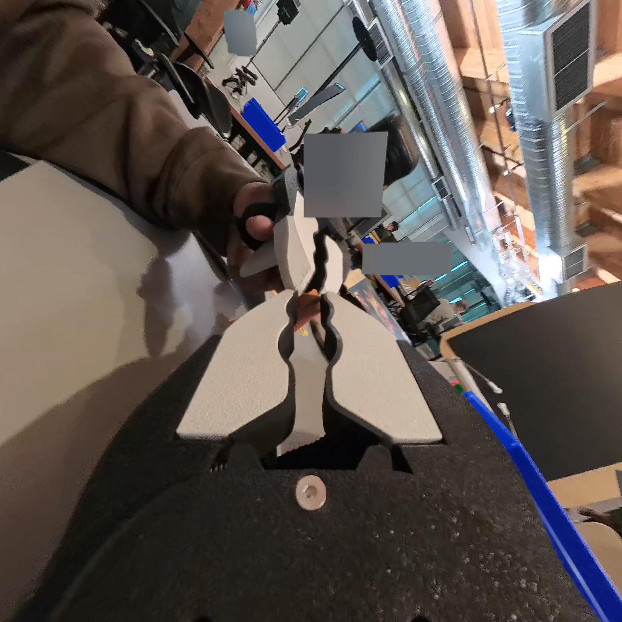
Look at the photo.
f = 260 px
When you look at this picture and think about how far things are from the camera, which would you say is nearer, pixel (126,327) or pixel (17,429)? pixel (17,429)
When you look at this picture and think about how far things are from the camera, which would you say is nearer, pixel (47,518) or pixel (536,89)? pixel (47,518)
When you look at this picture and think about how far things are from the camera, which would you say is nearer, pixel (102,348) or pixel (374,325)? pixel (374,325)
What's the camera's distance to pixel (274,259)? 6.7 inches
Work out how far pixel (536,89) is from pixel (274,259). 128.4 inches
